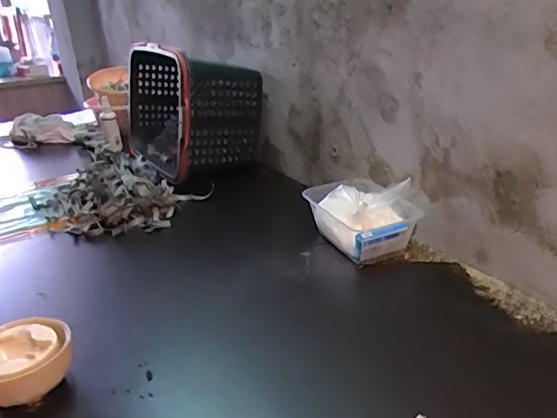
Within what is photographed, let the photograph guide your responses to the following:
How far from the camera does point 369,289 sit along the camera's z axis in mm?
632

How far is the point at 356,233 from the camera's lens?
0.650 metres

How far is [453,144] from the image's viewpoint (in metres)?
0.624

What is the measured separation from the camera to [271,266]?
0.686 meters

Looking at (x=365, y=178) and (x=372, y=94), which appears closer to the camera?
(x=372, y=94)

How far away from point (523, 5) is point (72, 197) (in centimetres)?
79.0

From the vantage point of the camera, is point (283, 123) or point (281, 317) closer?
point (281, 317)

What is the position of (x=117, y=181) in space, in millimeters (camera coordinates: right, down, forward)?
(-292, -50, 906)

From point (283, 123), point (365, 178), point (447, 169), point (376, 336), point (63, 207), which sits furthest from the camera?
point (283, 123)

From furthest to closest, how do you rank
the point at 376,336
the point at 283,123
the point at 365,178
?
the point at 283,123 → the point at 365,178 → the point at 376,336

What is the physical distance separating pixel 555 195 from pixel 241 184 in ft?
2.017

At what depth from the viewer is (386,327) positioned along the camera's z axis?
559 mm

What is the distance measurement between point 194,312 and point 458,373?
314 millimetres

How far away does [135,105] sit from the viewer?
4.465 feet

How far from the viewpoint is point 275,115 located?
105.3cm

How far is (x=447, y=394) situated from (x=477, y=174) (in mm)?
283

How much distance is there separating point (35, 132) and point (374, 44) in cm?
116.1

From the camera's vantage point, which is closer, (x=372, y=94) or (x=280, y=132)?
(x=372, y=94)

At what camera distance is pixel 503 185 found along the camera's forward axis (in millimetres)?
564

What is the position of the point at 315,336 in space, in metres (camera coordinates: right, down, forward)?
(0.041, 0.141, 0.547)

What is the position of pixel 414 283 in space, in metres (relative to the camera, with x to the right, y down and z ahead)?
(0.174, 0.094, 0.626)

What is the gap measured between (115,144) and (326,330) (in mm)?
986

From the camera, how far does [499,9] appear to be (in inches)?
20.28
